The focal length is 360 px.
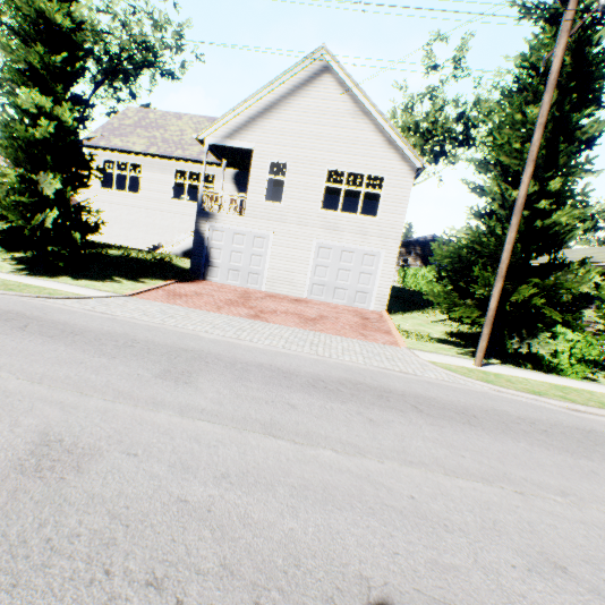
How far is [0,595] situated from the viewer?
2.00m

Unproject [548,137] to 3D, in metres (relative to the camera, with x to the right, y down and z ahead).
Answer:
(7.39, -4.94, 11.70)

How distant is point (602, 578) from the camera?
320 cm

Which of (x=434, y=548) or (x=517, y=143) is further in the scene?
(x=517, y=143)

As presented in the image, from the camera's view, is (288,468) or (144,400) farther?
(144,400)

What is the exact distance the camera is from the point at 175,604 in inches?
85.8

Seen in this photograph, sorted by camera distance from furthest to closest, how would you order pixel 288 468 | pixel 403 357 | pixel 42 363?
pixel 403 357 → pixel 42 363 → pixel 288 468

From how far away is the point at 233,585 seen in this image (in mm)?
2399

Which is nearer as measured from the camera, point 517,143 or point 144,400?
point 144,400

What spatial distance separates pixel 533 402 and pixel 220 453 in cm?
758

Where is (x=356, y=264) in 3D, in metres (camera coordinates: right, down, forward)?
(2.58, -1.82, 18.06)

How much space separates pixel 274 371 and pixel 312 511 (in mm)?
4073

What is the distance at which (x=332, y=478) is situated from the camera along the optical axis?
3907 millimetres

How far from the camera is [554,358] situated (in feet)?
39.5

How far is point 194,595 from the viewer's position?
7.44 ft

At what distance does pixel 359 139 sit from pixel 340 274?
20.6 ft

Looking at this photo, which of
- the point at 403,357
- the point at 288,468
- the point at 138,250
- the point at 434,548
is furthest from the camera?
the point at 138,250

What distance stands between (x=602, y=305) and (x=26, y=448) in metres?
17.4

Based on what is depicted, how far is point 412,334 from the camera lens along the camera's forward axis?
15.3 meters

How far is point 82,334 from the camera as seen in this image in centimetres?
736

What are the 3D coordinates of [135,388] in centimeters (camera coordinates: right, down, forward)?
(-253, 130, 527)

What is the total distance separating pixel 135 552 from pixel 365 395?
4.91 metres

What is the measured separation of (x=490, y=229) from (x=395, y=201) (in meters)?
6.14
